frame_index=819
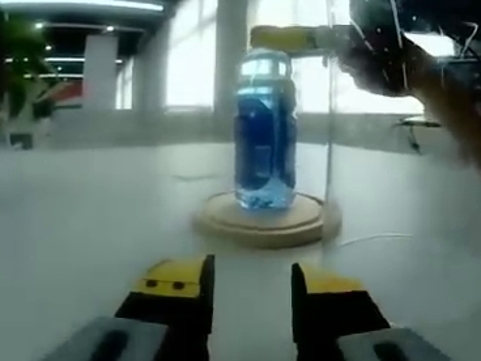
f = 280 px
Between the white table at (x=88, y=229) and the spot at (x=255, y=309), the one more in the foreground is the spot at (x=255, y=309).
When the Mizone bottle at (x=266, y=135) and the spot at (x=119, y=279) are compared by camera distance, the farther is the Mizone bottle at (x=266, y=135).
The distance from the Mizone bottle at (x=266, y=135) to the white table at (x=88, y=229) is 0.248m.
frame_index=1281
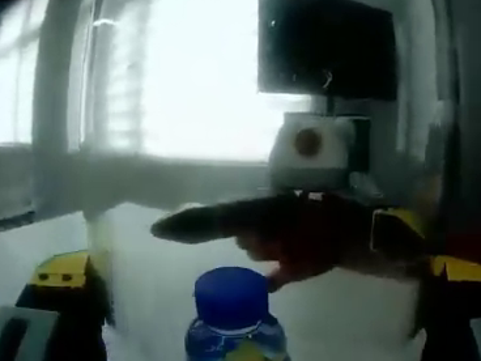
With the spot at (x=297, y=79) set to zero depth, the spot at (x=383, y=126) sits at 0.165m.
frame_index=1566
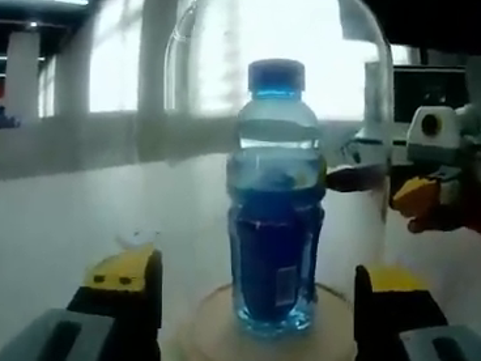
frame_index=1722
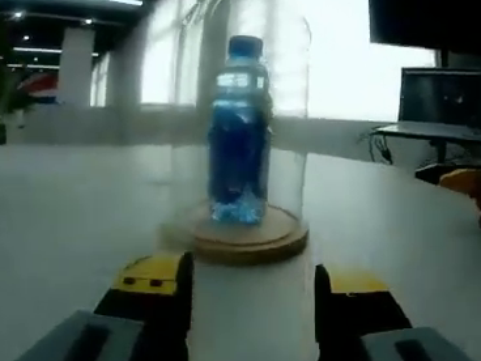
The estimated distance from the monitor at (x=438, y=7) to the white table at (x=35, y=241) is 1.277m.
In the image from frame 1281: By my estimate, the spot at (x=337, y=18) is 0.841m from the camera.
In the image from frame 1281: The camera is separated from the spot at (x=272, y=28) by 0.853m.
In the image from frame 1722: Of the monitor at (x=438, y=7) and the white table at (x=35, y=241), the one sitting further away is the monitor.
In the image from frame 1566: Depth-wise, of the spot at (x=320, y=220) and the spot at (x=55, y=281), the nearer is the spot at (x=320, y=220).
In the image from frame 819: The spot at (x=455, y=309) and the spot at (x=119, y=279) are 0.263m apart.
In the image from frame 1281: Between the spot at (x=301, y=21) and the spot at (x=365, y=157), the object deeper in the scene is the spot at (x=365, y=157).
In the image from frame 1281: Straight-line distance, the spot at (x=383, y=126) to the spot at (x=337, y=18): 0.490m.
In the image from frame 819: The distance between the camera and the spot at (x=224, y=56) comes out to 2.758m.
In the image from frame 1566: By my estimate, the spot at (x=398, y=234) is 0.406m from the camera.
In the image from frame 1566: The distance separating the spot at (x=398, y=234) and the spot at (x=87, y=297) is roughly 0.457m.
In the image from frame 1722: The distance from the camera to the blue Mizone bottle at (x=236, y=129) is 0.286m.
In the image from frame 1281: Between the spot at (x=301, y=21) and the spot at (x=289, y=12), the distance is 0.054m.
